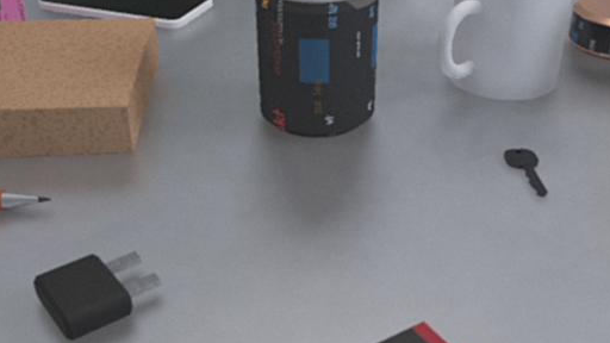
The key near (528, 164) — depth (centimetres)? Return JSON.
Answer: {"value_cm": 48.9}
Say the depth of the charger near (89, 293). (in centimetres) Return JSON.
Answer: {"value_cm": 37.2}
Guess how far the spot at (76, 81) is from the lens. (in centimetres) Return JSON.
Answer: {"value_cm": 52.5}
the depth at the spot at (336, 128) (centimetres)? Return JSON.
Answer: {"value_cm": 51.9}
